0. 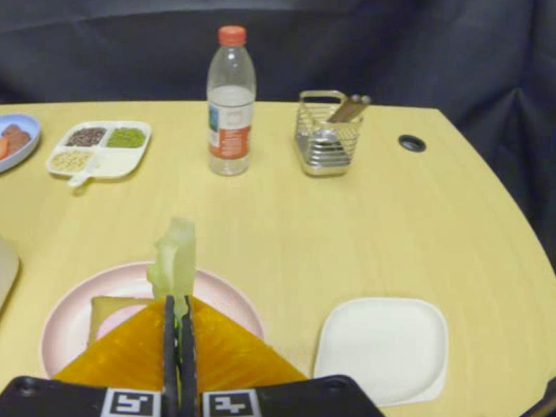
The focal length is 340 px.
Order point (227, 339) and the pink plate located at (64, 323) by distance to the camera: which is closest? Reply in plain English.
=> It looks like point (227, 339) is nearer.
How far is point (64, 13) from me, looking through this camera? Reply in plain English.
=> Around 53cm.
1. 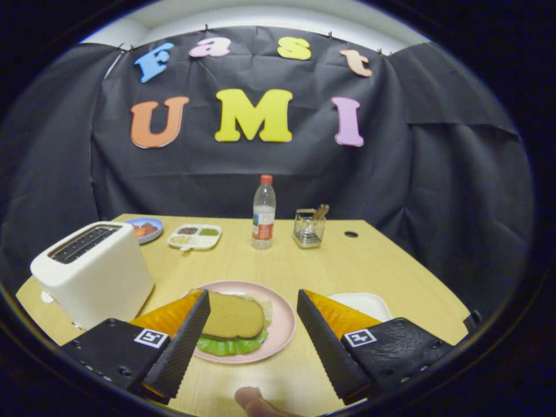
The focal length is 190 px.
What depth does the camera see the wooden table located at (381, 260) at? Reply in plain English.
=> Looks like 49cm.
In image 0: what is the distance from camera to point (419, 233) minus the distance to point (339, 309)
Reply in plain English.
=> 11cm farther.
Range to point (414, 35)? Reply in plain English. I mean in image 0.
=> Estimated at 73cm.
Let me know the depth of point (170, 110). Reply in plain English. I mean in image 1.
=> Close to 69cm.
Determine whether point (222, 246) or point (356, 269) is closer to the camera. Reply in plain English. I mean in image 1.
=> That would be point (356, 269).
